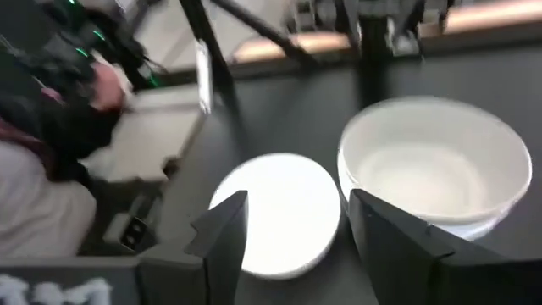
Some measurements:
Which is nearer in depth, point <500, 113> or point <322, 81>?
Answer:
Point <500, 113>.
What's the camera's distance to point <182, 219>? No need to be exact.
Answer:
446 mm.
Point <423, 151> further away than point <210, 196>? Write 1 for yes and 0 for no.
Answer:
0
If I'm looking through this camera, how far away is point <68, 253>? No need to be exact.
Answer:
454 mm.
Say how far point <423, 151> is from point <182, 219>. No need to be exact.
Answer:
366 mm.
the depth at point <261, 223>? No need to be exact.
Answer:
331 mm.
